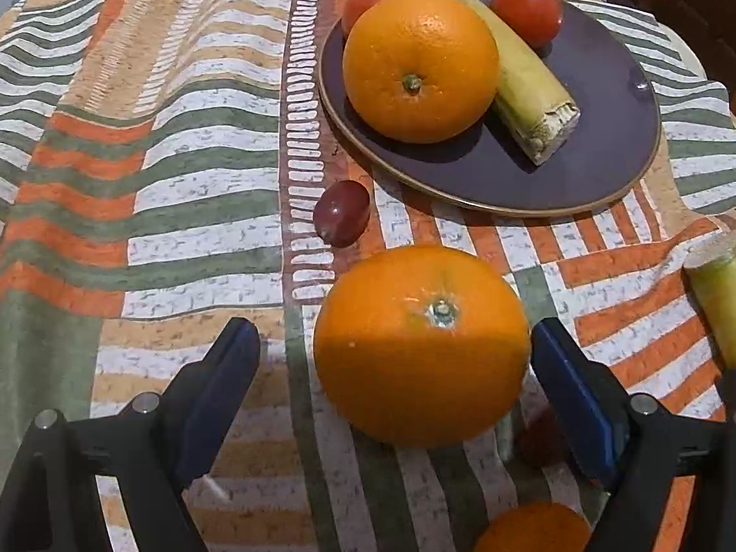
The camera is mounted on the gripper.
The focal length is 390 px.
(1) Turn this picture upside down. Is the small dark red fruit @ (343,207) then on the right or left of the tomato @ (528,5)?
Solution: right
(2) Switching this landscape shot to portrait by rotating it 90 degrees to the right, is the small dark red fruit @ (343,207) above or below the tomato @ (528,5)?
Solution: above
